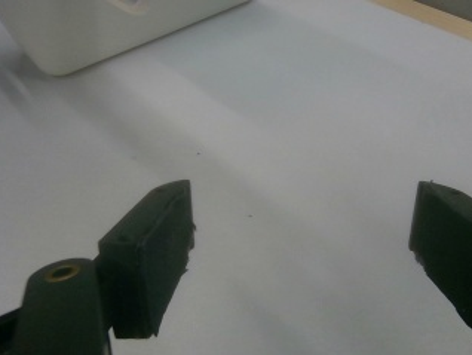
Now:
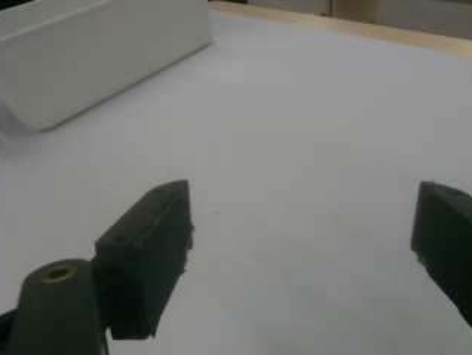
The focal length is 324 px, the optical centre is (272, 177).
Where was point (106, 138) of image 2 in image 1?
[130, 100]
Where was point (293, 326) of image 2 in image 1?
out of view
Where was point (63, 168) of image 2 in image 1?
[81, 128]
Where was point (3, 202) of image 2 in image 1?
[15, 159]
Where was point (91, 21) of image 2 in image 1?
out of view
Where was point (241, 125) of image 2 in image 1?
[282, 110]
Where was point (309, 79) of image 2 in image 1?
[360, 66]
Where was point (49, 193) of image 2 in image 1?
[66, 157]
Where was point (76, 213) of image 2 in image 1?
[96, 186]
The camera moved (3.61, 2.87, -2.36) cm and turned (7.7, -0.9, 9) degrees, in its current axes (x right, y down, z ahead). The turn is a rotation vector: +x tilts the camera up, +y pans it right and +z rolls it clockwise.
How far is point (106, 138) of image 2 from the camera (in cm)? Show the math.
In image 1: (130, 100)
Lens distortion: small
With the camera's turn undone = (130, 100) rotated by (-7.7, 0.9, -9) degrees = (132, 167)
Parallax in y = 167 - 138 = 29 px
Pixels from centre = 167 - 177 = -10 px
Depth = (focal length × move down - pixels from centre × move ahead) / parallax = (324 × 2.87 - (-10) × (-2.36)) / 29 = (929.88 - 23.6) / 29 = 906.28 / 29 = 31.3 cm
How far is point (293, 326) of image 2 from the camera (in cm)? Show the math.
In image 1: out of view, so can't triangulate
Depth ≈ 17.4 cm
